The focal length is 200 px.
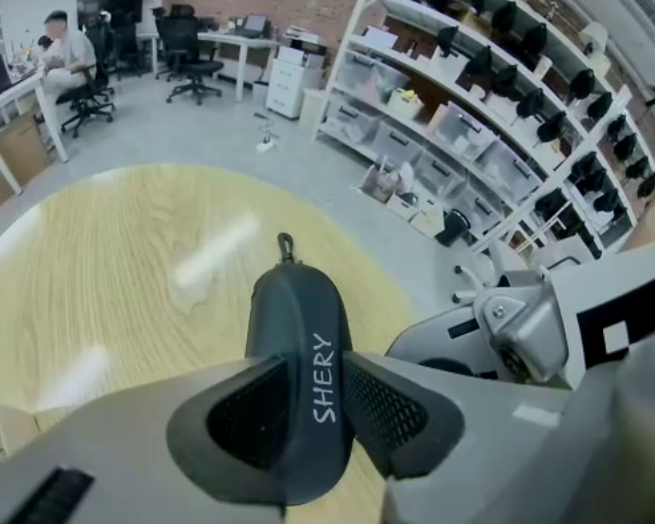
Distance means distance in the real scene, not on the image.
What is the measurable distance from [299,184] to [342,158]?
673 millimetres

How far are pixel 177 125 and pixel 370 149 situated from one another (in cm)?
196.3

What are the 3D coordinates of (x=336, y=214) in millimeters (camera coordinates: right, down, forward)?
(70, -349, 1458)

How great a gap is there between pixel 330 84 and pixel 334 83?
0.044 m

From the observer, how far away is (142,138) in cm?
123.8

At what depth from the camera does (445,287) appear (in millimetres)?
1436

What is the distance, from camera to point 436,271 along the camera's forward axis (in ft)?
4.865

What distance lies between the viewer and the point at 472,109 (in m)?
1.266

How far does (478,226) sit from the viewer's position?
1601mm

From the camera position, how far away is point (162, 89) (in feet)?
5.852

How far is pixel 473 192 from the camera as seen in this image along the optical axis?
1.455 m

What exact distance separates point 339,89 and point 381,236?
53.65 inches

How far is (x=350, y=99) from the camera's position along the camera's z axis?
1.510 metres

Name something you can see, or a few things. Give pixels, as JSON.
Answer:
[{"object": "person", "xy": [64, 43]}, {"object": "case", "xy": [298, 349]}]

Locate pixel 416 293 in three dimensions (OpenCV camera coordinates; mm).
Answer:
(617, 220, 1333)

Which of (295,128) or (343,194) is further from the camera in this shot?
(295,128)
